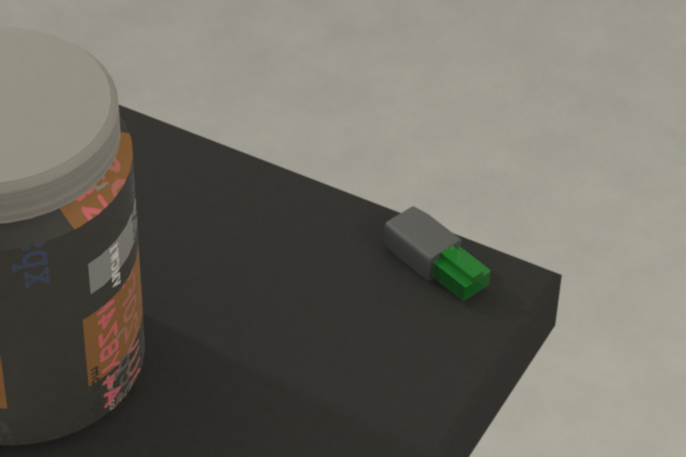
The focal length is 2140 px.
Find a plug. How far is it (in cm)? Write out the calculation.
Location: (434, 253)
Edge pixels: (391, 218), (481, 289)
Size in the image = √((481 − 391)² + (289 − 218)²) = 115 px
Physical size ≈ 3.8 cm
Distance = focal length × physical size / size in the image = 2140 × 3.8 / 115 = 70.7 cm
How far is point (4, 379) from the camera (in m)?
0.611
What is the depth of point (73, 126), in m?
0.582
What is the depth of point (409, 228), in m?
0.693
